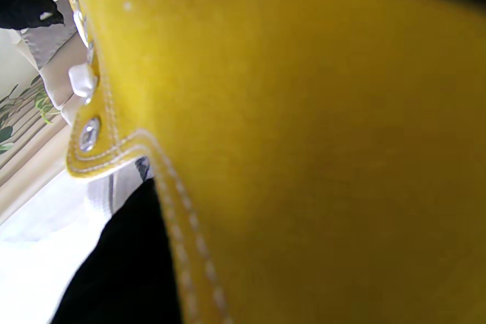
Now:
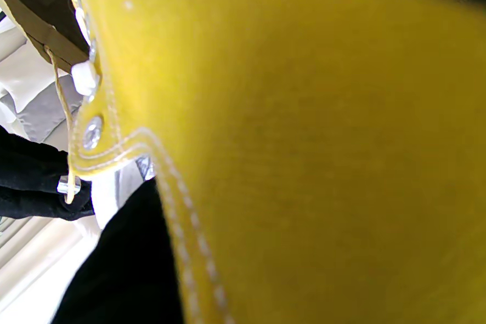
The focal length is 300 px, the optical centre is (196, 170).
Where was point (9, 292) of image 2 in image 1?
[22, 193]
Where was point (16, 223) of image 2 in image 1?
[26, 134]
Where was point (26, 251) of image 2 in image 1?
[35, 159]
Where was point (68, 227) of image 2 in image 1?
hidden
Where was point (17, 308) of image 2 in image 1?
[30, 207]
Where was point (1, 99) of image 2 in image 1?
hidden
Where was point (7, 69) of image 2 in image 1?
out of view
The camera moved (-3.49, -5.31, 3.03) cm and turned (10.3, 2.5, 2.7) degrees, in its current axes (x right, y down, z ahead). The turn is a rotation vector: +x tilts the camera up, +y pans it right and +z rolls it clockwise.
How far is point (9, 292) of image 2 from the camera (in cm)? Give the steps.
In image 1: (22, 193)
Lens distortion: small
Without the rotation = (22, 193) rotated by (-10.3, -2.5, -2.7) degrees = (0, 259)
Disparity in y = 259 − 292 = -33 px
Pixels from centre = 259 − 170 = 89 px
Depth = (focal length × move down − pixels from centre × move ahead) ÷ disparity = (300 × (-5.31) − 89 × 3.03) ÷ (-33) = (-1593 − 269.67) ÷ (-33) = -1862.67 ÷ (-33) = 56.4 cm
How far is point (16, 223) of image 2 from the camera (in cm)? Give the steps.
In image 1: (26, 134)
Lens distortion: small
Without the rotation = (26, 134) rotated by (-10.3, -2.5, -2.7) degrees = (9, 196)
Disparity in y = 196 − 223 = -27 px
Pixels from centre = 196 − 170 = 26 px
Depth = (focal length × move down − pixels from centre × move ahead) ÷ disparity = (300 × (-5.31) − 26 × 3.03) ÷ (-27) = (-1593 − 78.78) ÷ (-27) = -1671.78 ÷ (-27) = 61.9 cm
